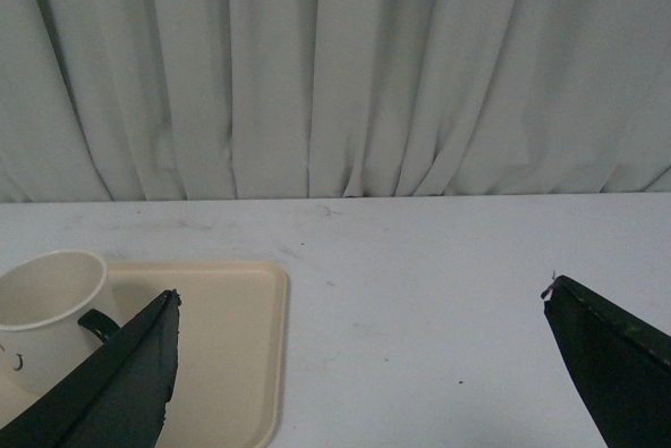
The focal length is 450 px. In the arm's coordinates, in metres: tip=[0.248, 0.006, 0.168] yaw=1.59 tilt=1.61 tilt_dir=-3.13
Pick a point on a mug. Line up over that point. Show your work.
Mug: pixel (75, 319)
Where the gripper would land: below the picture
Error right in the picture ≈ -0.186 m
Error up in the picture ≈ 0.173 m
Picture right, in the arm's axes = (cos(yaw), sin(yaw)) = (cos(1.59), sin(1.59)) = (-0.019, 1.000)
Picture up, in the arm's axes = (-sin(yaw), cos(yaw)) = (-1.000, -0.019)
Move = error right × picture right + error up × picture up = -0.186 × (-0.019, 1.000) + 0.173 × (-1.000, -0.019) = (-0.169, -0.189) m
Target = tip + move = (0.248, 0.006) + (-0.169, -0.189) = (0.079, -0.183) m
Length of the move = √((-0.169)² + (-0.189)²) = 0.254 m
Lined up already (within 0.02 m)? 0.254 ≥ 0.02, so no
